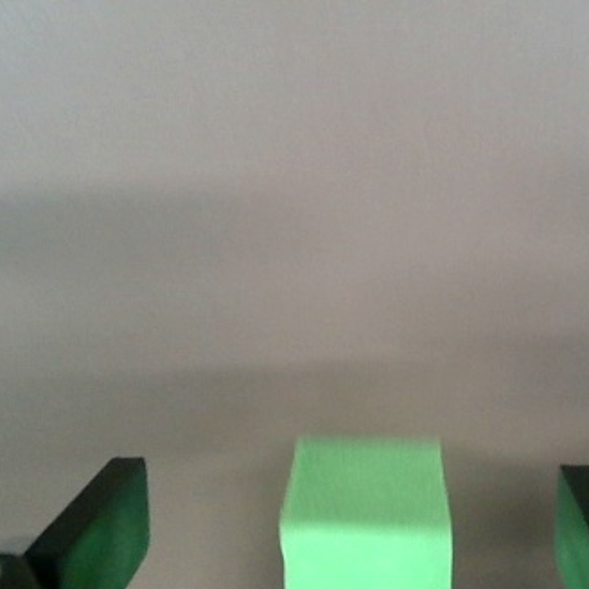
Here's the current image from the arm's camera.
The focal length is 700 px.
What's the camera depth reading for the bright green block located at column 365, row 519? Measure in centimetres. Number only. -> 22.5
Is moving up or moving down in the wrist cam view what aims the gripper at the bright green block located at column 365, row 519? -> down
